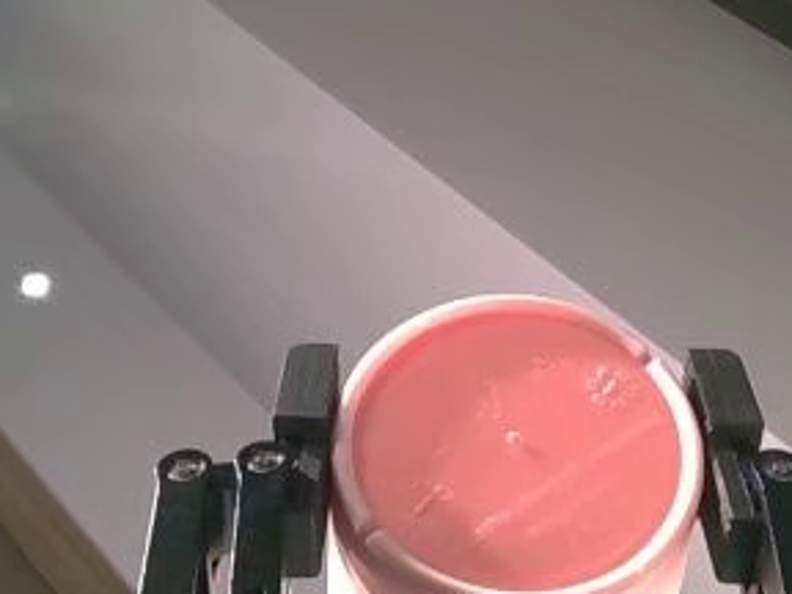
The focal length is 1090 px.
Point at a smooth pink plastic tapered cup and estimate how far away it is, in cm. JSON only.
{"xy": [521, 438], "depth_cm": 15.6}
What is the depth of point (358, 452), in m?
0.15
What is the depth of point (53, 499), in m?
1.20
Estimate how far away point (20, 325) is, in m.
1.33
